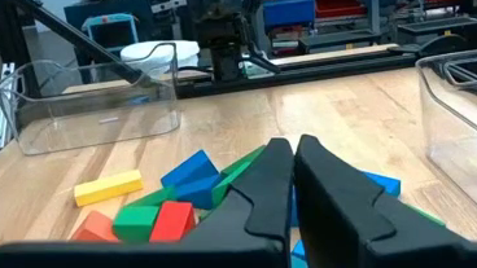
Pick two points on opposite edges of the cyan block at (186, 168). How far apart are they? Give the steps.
True size ~ 6.0 cm
Opposite edges: (163, 176), (212, 161)
Size in the image = sqrt((212 - 163)**2 + (176 - 161)**2) = 51 px
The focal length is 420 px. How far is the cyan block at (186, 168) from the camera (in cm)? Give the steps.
Distance = focal length * true size / size in the image = 420 * 6.0 / 51 = 49.4 cm
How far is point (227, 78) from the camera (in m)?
0.77
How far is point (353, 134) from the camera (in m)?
0.55
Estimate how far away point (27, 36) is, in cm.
77.4
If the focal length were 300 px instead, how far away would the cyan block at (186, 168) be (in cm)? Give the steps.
Distance = focal length * true size / size in the image = 300 * 6.0 / 51 = 35.3 cm
